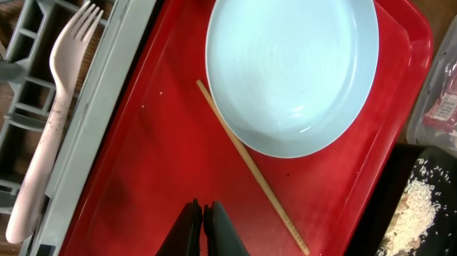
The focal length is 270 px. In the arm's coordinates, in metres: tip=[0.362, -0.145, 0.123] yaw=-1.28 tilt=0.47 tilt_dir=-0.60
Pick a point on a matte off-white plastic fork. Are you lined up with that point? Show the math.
Matte off-white plastic fork: pixel (53, 129)
Where the gripper would land: (145, 138)
Gap right in the image: about -0.060 m
Gap up in the image: about 0.016 m
Image right, in the arm's axes = (cos(yaw), sin(yaw)) = (cos(-1.28), sin(-1.28)) = (0.287, -0.958)
Image up, in the arm's axes = (-sin(yaw), cos(yaw)) = (0.958, 0.287)
Move = gap right * image right + gap up * image up = -0.060 * (0.287, -0.958) + 0.016 * (0.958, 0.287) = (-0.002, 0.062) m
Goal = tip + move = (0.362, -0.145) + (-0.002, 0.062) = (0.360, -0.083) m
Length of the move = sqrt((-0.002)^2 + 0.062^2) = 0.062 m
Lined up (within 0.02 m)? 0.062 >= 0.02, so no
